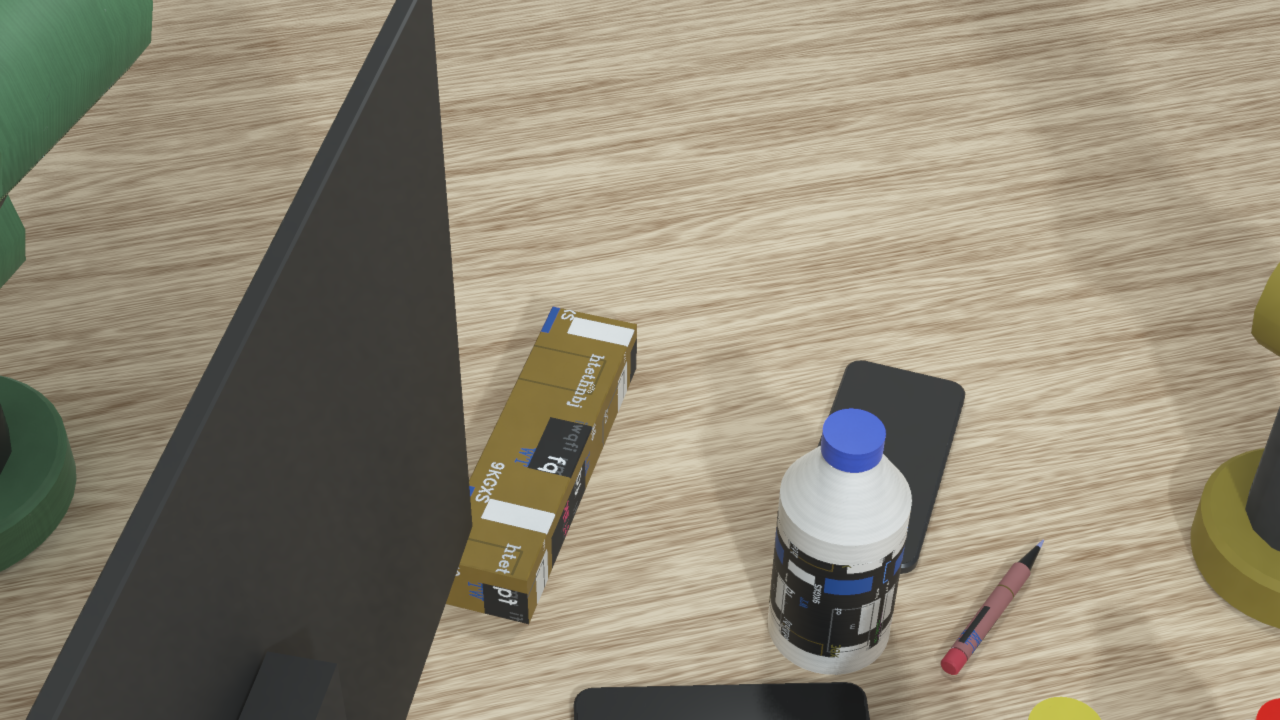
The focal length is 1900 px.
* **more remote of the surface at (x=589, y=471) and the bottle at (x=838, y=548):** surface at (x=589, y=471)
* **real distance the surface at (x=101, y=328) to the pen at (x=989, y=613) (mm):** 561
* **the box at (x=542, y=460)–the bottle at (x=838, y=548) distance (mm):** 197
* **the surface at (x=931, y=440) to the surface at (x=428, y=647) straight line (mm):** 342
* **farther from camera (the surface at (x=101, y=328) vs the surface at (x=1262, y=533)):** surface at (x=101, y=328)
